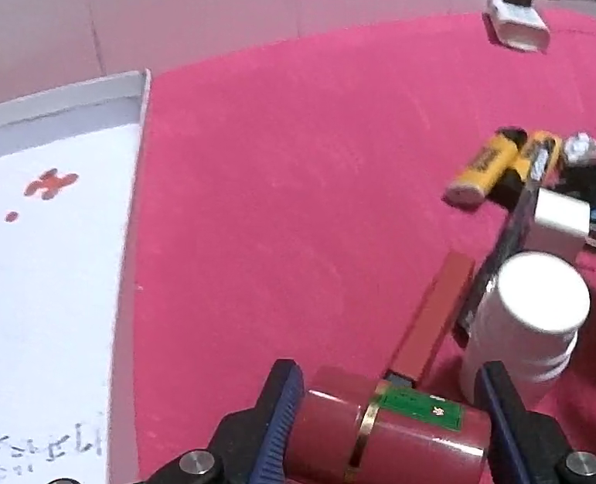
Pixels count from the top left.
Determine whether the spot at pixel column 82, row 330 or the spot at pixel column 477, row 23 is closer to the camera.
spot at pixel column 82, row 330
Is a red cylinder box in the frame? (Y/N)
Y.
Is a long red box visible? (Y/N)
Y.
